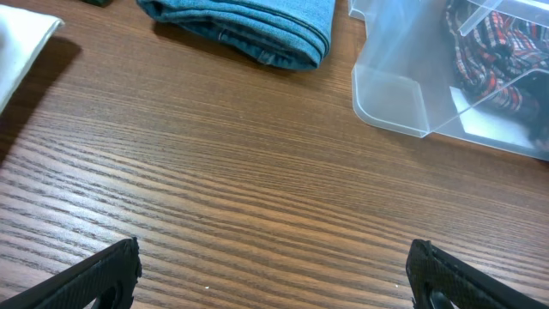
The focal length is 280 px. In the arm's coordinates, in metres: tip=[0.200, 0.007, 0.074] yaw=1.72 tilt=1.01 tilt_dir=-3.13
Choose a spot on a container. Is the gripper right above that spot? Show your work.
Container: at (450, 71)
Spot straight below the gripper: (241, 282)
Offset right in the image ≈ 0.130 m
Offset up in the image ≈ 0.134 m
Image right, in the arm's axes = (cos(yaw), sin(yaw)) = (cos(1.72), sin(1.72)) = (-0.149, 0.989)
Image up, in the arm's axes = (-sin(yaw), cos(yaw)) = (-0.989, -0.149)
Move = offset right * image right + offset up * image up = 0.130 * (-0.149, 0.989) + 0.134 * (-0.989, -0.149) = (-0.152, 0.109) m
Goal = tip + move = (0.200, 0.007) + (-0.152, 0.109) = (0.048, 0.116) m
Length of the move = sqrt((-0.152)^2 + 0.109^2) = 0.187 m
Lined up (within 0.02 m)? 0.187 >= 0.02, so no
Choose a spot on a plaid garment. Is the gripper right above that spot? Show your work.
Plaid garment: at (502, 50)
Spot straight below the gripper: (241, 282)
Offset right in the image ≈ 0.143 m
Offset up in the image ≈ 0.128 m
Image right, in the arm's axes = (cos(yaw), sin(yaw)) = (cos(1.72), sin(1.72)) = (-0.149, 0.989)
Image up, in the arm's axes = (-sin(yaw), cos(yaw)) = (-0.989, -0.149)
Move = offset right * image right + offset up * image up = 0.143 * (-0.149, 0.989) + 0.128 * (-0.989, -0.149) = (-0.148, 0.122) m
Goal = tip + move = (0.200, 0.007) + (-0.148, 0.122) = (0.052, 0.129) m
Length of the move = sqrt((-0.148)^2 + 0.122^2) = 0.192 m
Lined up (within 0.02 m)? 0.192 >= 0.02, so no
